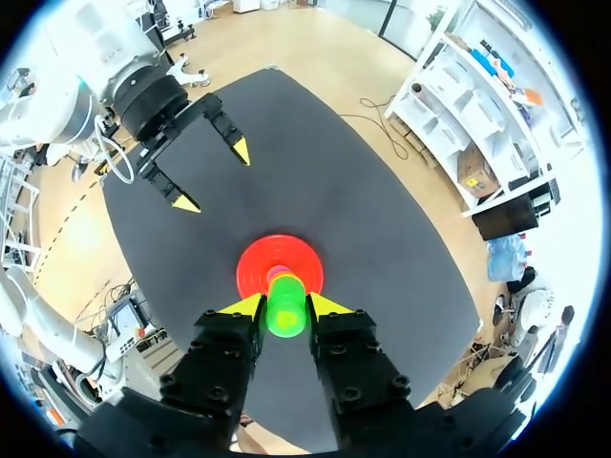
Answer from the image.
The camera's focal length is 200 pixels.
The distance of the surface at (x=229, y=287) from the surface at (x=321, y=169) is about 33 cm.
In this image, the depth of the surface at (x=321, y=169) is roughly 45 cm.
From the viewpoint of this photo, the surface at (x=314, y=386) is 34 cm away.
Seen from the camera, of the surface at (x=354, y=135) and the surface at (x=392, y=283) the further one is the surface at (x=354, y=135).
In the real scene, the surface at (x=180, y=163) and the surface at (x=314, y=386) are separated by 62 cm, point to point.
